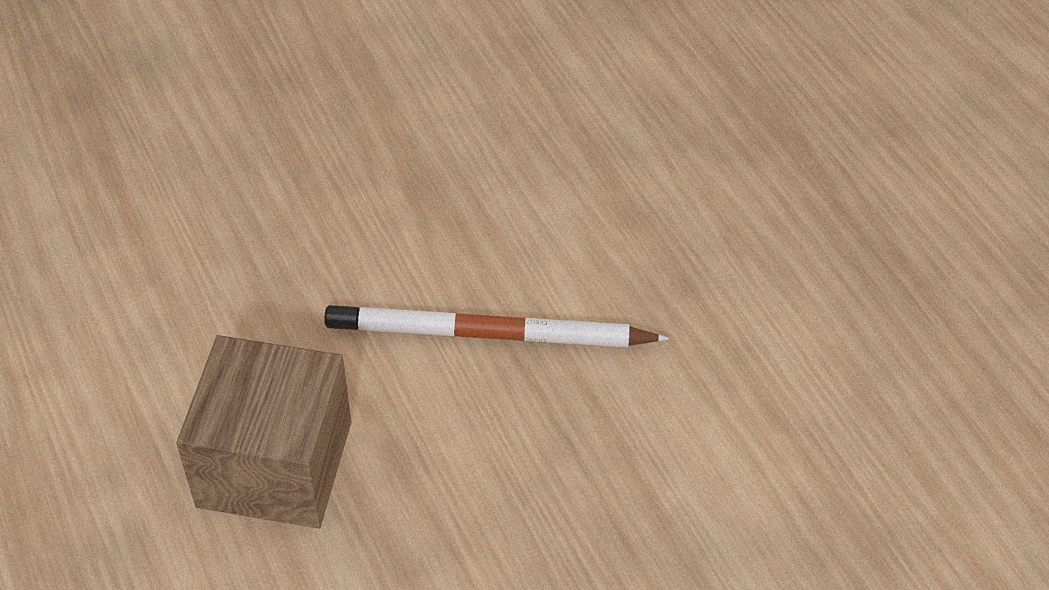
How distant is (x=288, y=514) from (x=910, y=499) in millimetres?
243

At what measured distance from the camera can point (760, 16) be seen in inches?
30.86

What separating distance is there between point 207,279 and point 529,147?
0.16 m

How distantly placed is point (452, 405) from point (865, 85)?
0.887 ft

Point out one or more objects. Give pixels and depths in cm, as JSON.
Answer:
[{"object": "cube", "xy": [266, 431], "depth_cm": 57.0}]

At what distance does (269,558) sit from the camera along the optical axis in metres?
0.59

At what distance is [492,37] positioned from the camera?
0.77m

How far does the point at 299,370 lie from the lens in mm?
587

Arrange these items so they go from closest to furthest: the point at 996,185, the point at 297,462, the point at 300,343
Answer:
the point at 297,462, the point at 300,343, the point at 996,185

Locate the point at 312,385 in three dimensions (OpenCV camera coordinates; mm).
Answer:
(-79, 34, 583)

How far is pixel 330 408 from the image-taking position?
58.6 cm

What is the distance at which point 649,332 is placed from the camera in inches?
25.72

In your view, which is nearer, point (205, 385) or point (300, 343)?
point (205, 385)

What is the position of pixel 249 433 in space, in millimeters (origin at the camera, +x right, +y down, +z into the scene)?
(-101, 51, 569)

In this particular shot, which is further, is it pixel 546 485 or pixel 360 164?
pixel 360 164

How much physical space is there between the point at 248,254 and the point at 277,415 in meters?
0.13

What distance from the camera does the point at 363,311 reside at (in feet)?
2.15

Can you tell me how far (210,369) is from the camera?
1.924 ft
